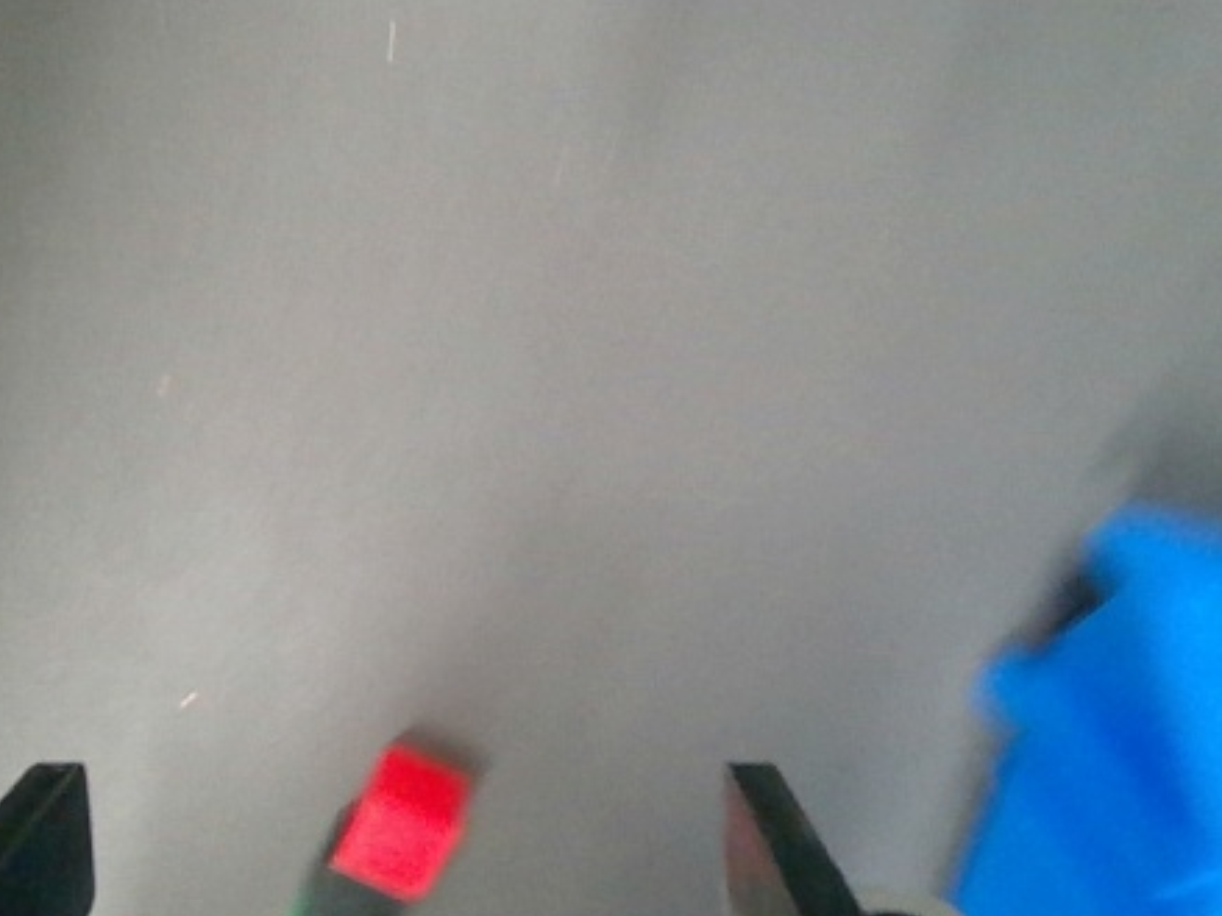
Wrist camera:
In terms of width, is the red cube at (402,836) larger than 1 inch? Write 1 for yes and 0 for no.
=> 1
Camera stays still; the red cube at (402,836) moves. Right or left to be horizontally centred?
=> right
